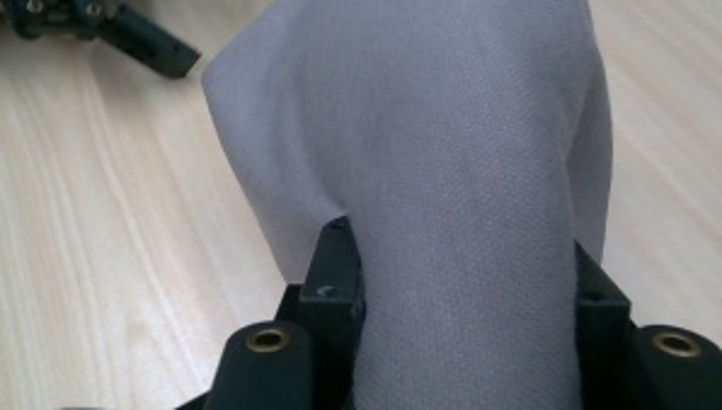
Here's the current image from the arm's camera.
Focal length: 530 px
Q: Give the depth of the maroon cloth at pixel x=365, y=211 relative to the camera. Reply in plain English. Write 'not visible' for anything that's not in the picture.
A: not visible
